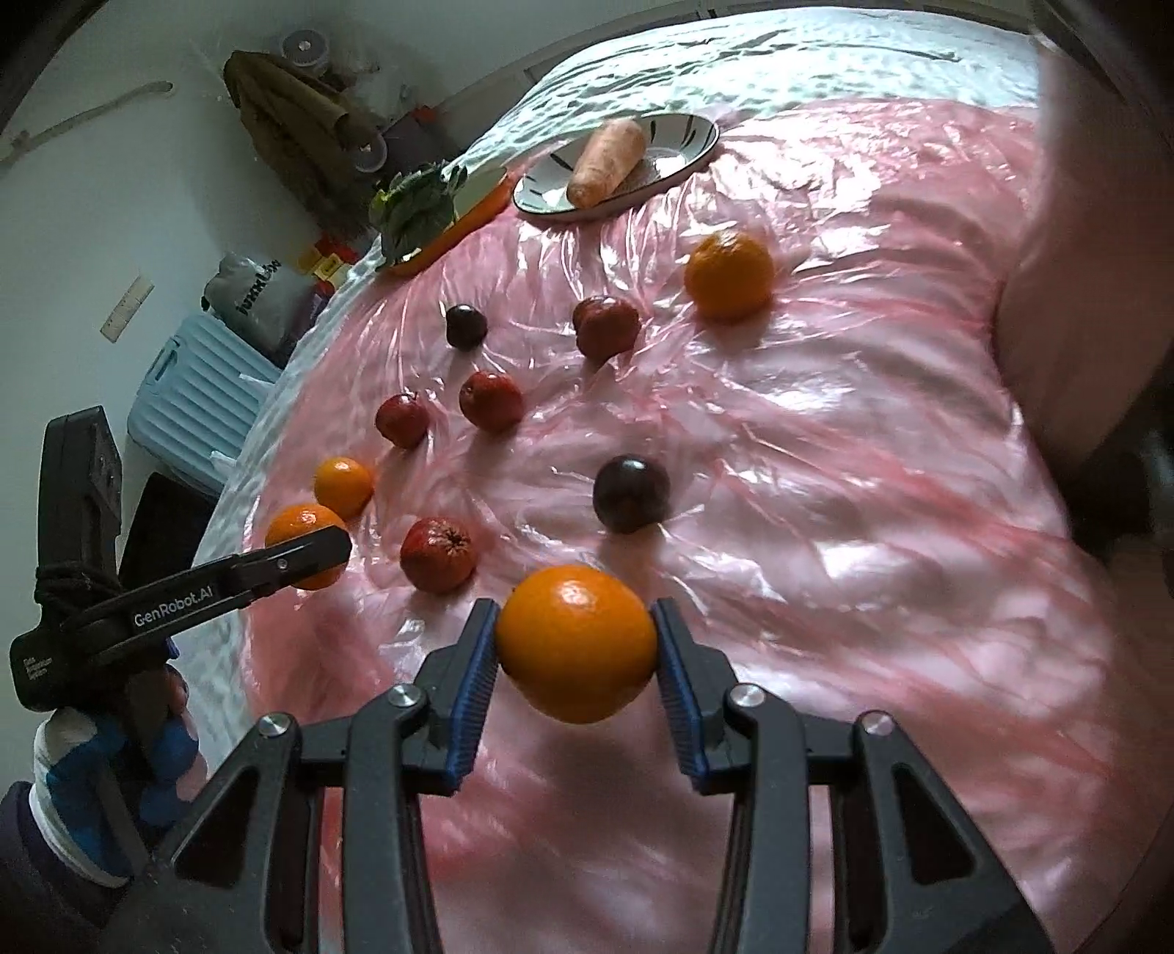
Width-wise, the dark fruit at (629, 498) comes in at 1.1 inches.
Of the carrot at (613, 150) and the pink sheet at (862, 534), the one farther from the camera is the carrot.
